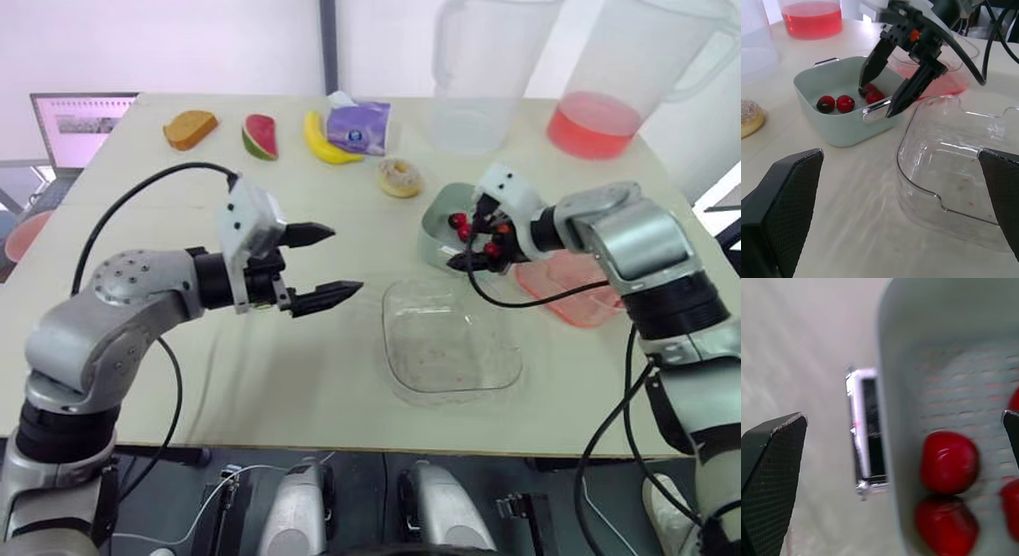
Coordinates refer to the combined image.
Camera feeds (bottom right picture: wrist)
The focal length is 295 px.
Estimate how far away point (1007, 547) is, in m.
0.150
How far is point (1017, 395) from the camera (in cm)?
16.6
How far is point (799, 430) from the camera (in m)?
0.097
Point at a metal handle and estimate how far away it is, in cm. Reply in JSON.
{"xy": [860, 419], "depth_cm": 11.0}
